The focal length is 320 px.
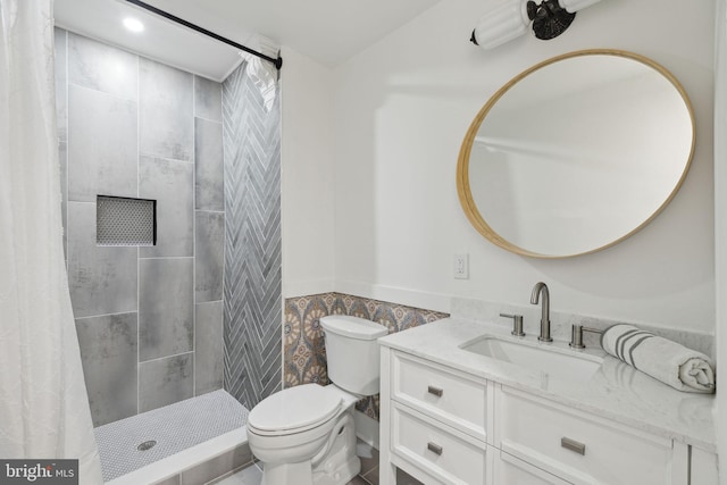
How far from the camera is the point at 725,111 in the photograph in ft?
2.11

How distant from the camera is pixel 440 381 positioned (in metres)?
1.10

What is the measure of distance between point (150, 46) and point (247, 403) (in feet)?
8.38

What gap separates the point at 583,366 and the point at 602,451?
36 centimetres

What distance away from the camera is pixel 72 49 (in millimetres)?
2002

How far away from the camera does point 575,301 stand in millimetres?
1204

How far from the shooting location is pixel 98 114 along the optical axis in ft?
6.89

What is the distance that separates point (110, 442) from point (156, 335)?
66 cm

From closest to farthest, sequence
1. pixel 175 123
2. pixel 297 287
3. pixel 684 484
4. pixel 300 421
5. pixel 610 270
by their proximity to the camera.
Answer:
pixel 684 484 → pixel 610 270 → pixel 300 421 → pixel 297 287 → pixel 175 123

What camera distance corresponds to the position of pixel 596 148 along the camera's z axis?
116 centimetres

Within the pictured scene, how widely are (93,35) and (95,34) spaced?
3 cm

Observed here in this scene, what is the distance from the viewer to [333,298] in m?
2.22

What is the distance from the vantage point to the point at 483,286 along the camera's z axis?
1.46 m

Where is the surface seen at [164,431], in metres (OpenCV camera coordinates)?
(-1.29, 1.22, 2.07)

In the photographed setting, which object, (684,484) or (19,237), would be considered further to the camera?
(19,237)

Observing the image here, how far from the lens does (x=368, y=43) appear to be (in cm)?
197

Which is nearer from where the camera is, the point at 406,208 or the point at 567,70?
the point at 567,70

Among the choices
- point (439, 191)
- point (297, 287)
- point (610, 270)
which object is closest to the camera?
point (610, 270)

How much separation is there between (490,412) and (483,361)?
0.48 feet

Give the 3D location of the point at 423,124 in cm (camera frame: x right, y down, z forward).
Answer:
(32, -63, 171)

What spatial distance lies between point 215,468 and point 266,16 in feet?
7.97

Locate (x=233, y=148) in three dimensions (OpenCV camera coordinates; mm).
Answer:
(-1012, -734, 2484)

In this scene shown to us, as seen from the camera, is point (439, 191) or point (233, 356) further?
point (233, 356)
